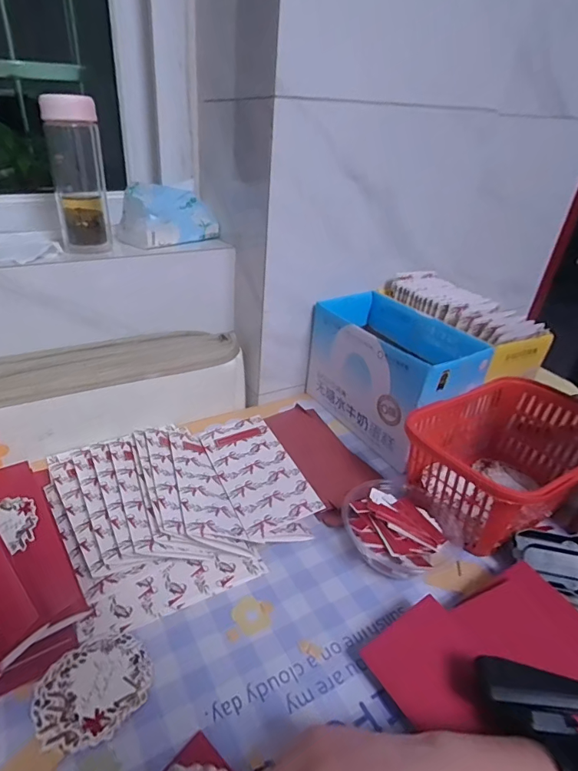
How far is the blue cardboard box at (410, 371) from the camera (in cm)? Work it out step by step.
Opposite edges: (321, 301), (435, 402)
Real span: about 21.9 cm
Span in the image = sqrt((435 - 321)^2 + (402 - 301)^2) = 152 px
Focal length: about 430 px
Distance = focal length * real span / span in the image = 430 * 21.9 / 152 = 62.0 cm
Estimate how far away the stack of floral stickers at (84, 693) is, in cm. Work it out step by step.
Opposite edges: (34, 729), (150, 659)
Real span: about 10.6 cm
Span in the image = sqrt((150 - 34)^2 + (729 - 659)^2) = 135 px
Distance = focal length * real span / span in the image = 430 * 10.6 / 135 = 33.8 cm
